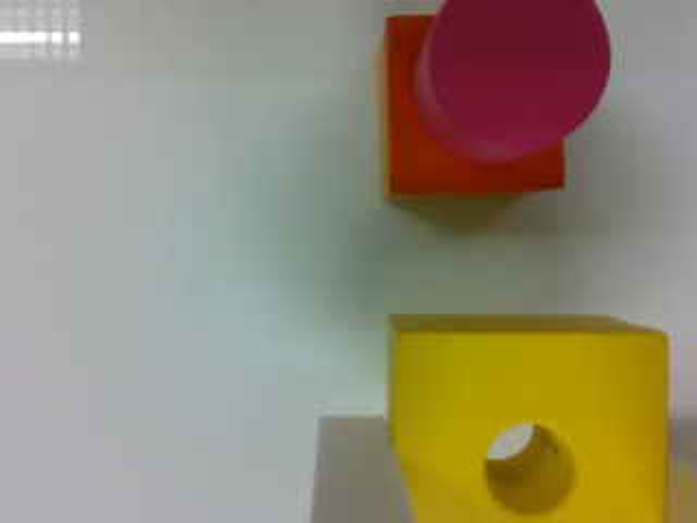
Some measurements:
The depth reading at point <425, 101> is 139 millimeters.
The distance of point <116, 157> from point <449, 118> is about 97 millimeters.
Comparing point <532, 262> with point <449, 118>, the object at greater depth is point <532, 262>.
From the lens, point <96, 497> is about 187 millimeters away.
